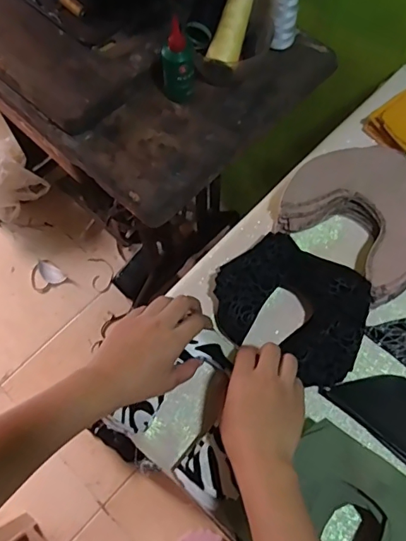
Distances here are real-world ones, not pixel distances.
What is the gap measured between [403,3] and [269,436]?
571mm

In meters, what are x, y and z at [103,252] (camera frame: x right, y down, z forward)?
(-0.279, -0.050, 1.332)

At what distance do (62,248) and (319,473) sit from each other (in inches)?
42.68

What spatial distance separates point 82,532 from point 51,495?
108 millimetres

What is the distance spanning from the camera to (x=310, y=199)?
1.781ft

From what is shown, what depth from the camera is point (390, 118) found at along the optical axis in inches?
23.27

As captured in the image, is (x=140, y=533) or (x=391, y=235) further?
(x=140, y=533)

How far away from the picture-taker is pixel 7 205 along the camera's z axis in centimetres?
133.6

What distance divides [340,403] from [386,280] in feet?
0.466

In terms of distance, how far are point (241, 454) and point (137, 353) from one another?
0.124m

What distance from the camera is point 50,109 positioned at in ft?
2.027

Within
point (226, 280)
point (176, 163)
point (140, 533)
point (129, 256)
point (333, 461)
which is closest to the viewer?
point (333, 461)

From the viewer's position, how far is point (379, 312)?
519mm

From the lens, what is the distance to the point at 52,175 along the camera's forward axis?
4.514 feet

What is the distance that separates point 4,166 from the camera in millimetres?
1259

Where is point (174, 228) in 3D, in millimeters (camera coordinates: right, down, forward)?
(-72, -108, 1203)

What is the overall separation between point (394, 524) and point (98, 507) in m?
0.858

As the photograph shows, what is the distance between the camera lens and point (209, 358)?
493mm

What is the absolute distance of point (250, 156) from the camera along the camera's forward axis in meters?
1.102

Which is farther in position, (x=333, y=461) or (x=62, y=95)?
(x=62, y=95)

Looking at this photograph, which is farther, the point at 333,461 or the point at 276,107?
the point at 276,107

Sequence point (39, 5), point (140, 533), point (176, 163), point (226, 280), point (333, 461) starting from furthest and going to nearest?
point (140, 533) > point (39, 5) > point (176, 163) > point (226, 280) > point (333, 461)

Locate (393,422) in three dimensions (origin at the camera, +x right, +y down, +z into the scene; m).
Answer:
(0.189, 0.151, 0.472)
